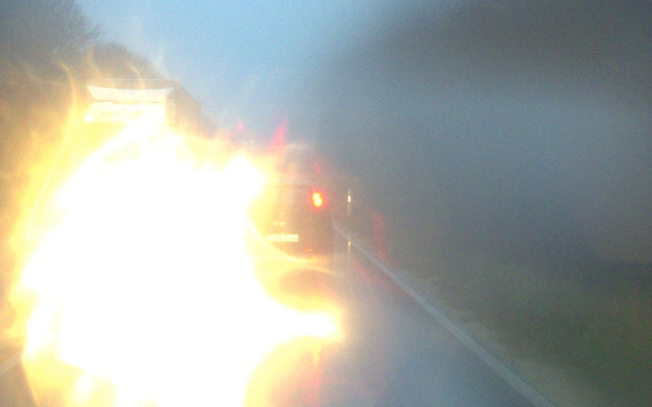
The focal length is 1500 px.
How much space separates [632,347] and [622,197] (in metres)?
19.7

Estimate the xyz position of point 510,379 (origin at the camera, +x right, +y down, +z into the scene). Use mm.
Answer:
(1389, 1319, 11339)

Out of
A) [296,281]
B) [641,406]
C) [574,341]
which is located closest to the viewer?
[641,406]

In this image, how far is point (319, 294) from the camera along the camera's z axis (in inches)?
912

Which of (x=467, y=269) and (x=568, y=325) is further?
(x=467, y=269)

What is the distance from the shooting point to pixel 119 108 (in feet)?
134

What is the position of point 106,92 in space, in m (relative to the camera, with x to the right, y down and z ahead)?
(-6.25, -3.15, 42.50)

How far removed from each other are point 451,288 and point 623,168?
13.3 meters

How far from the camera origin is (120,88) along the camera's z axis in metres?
43.2

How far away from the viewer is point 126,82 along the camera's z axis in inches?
1702

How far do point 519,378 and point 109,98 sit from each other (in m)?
32.4

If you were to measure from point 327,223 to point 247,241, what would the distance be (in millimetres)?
1271

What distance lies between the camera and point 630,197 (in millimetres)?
31503

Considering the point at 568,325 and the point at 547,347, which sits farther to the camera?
the point at 568,325

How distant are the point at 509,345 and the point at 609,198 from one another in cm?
1945

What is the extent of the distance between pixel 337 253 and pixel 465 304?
5.88 m

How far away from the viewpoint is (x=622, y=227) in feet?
102

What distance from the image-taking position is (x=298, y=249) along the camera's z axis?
912 inches

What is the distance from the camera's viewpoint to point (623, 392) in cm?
1041

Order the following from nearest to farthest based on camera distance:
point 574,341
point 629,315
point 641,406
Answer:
point 641,406
point 574,341
point 629,315

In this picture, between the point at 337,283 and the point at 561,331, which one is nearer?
the point at 561,331

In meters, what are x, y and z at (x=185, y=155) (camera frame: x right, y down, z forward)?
(-4.06, -1.38, 43.19)

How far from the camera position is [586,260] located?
25.5 metres
